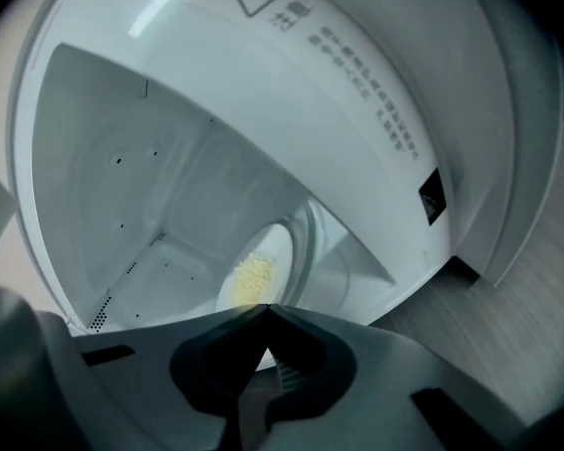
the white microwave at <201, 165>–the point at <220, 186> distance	5.0 centimetres
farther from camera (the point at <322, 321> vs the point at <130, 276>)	the point at <130, 276>
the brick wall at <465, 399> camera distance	no brick wall visible
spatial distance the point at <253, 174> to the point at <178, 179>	13.5 centimetres
